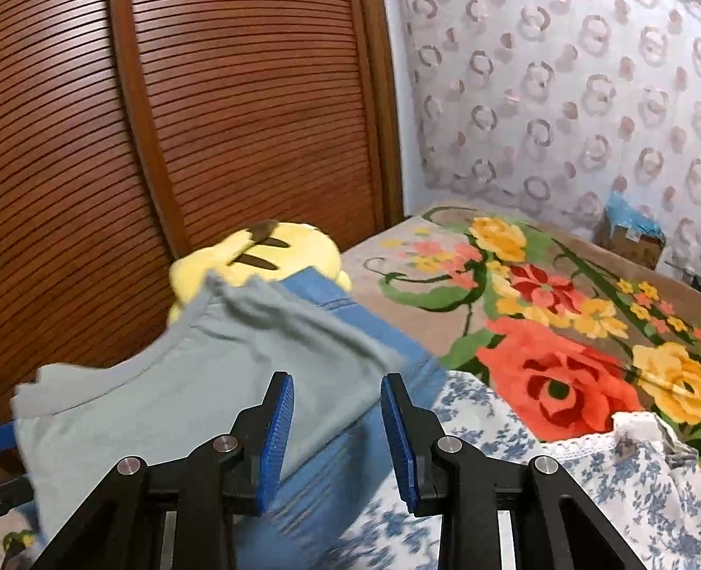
Input: In this picture, how far from the camera is the spot at pixel 186,157?
Output: Approx. 62.5 centimeters.
Input: What's the depth to the spot at pixel 340,110?
Output: Approx. 90.6 centimeters.
Input: Guess how far the spot at pixel 114,475 is from the lens.
Output: Approx. 5.6 centimeters.
